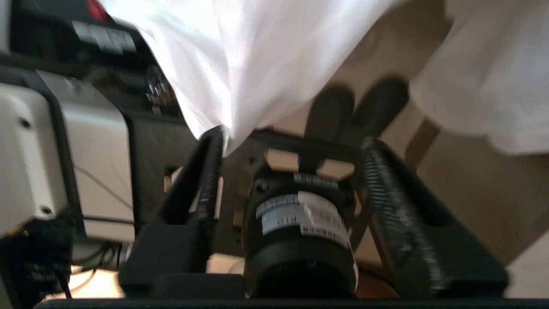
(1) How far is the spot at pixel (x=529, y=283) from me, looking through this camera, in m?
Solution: Around 0.357 m
